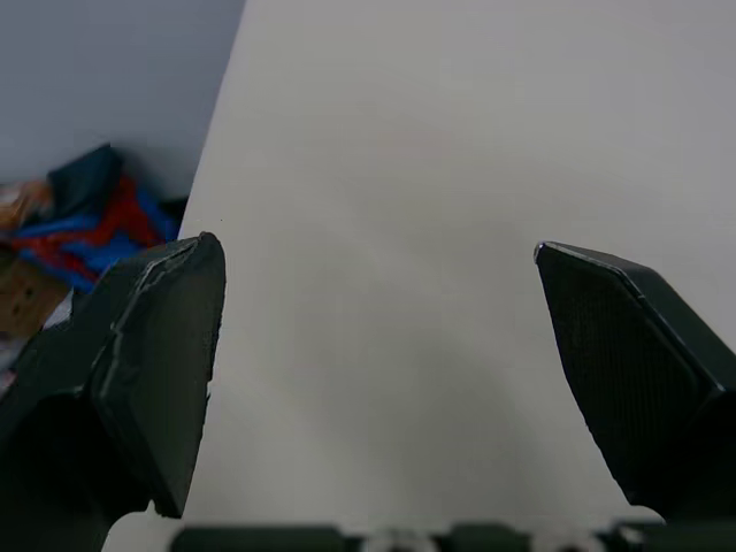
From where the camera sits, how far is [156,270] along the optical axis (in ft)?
0.224

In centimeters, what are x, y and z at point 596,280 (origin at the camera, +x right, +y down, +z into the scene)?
(3.9, 0.1, 7.6)

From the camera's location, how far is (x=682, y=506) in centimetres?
6.1

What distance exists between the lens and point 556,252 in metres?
0.092

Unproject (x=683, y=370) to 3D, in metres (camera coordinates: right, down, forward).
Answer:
(0.041, 0.013, 0.058)

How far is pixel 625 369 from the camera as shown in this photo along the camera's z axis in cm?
6.9

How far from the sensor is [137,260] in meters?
0.071

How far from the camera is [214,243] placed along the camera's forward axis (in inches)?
3.58

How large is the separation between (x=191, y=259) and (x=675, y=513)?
82 mm

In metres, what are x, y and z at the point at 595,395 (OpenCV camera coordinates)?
(0.039, 0.021, 0.077)

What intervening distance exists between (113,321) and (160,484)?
2.4 centimetres

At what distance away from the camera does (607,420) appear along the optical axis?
0.074 meters

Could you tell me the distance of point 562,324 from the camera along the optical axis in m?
0.089

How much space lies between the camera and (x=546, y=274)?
0.096m
